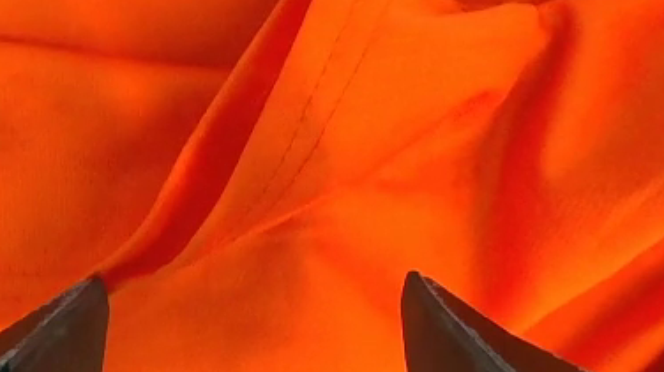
The off-center distance of the orange cloth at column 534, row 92 from the gripper centerline is 7.0 cm right.
The orange cloth appears at a camera distance of 17.0 cm.
